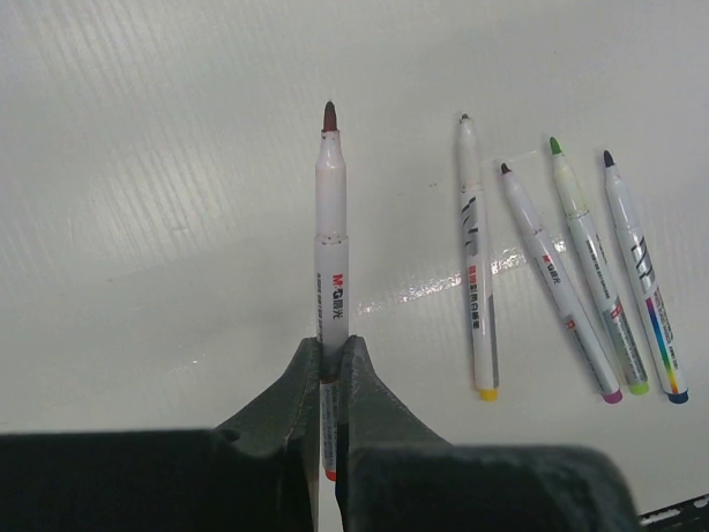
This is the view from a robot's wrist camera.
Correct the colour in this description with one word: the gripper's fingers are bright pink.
Black
Calculate the distance from the red pen at x=329, y=237 to the point at x=671, y=115. Don't use digits.
Seven inches.
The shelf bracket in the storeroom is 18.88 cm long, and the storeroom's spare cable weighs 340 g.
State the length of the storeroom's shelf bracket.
18.88 cm
how far away is the point at x=188, y=104 from the camera in this shot
Don't use digits.
Seven inches.
At what distance from the camera does the point at x=631, y=453 appear? Don't use digits.
Nine inches.
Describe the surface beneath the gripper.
It is a smooth, glossy, whitish surface that reflects some light.
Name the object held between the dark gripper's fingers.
A white marker pen
